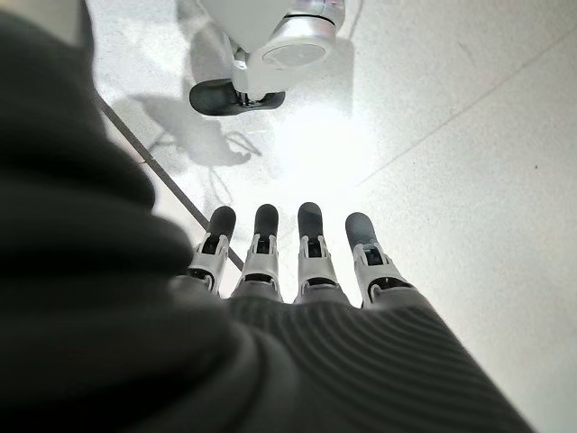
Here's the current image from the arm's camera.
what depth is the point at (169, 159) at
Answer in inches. I'd say 21.6 inches.
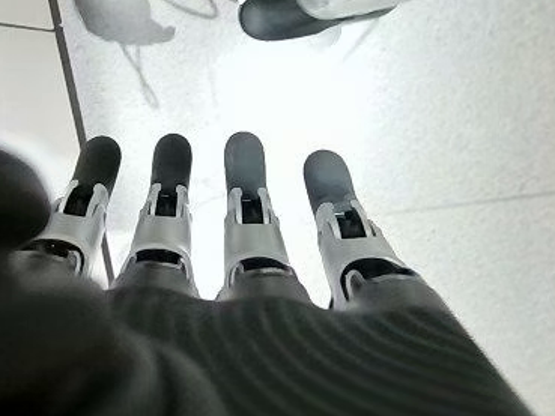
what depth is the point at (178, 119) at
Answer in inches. I'd say 21.6 inches.
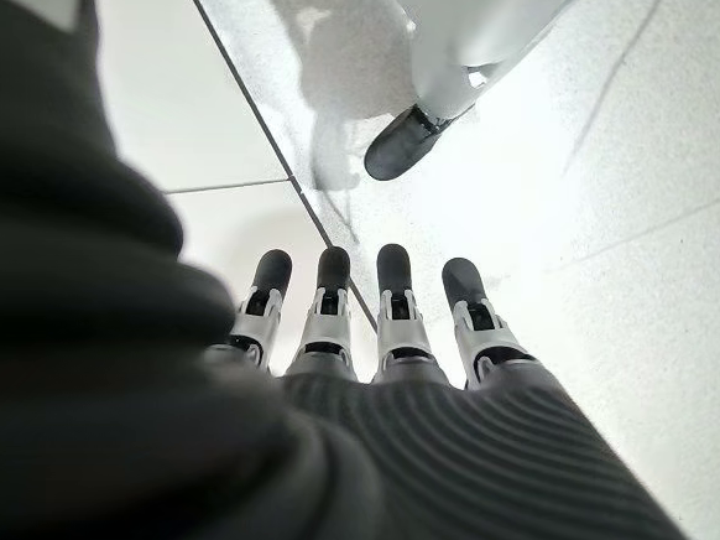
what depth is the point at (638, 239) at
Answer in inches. I'd say 20.2 inches.
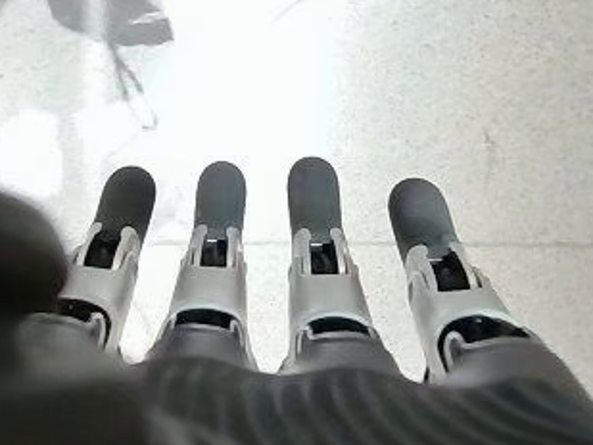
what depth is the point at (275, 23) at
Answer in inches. I'd say 19.4 inches.
